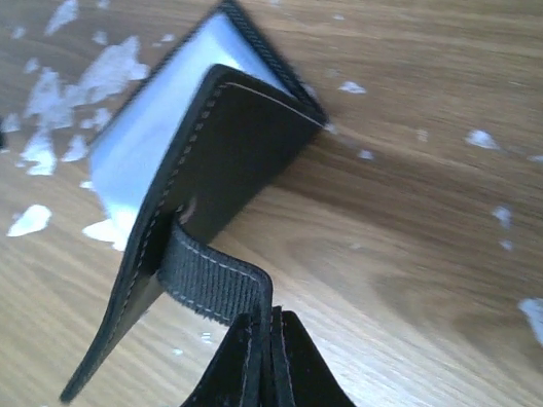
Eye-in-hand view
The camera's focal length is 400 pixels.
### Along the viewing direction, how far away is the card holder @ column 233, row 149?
123 millimetres or so.

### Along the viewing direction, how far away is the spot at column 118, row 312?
104 millimetres or so.

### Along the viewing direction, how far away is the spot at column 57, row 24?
228 millimetres or so.

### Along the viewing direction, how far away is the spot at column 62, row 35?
226 millimetres or so.

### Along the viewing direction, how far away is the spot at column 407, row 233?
144 millimetres or so.

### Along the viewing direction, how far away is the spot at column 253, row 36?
171 millimetres or so.

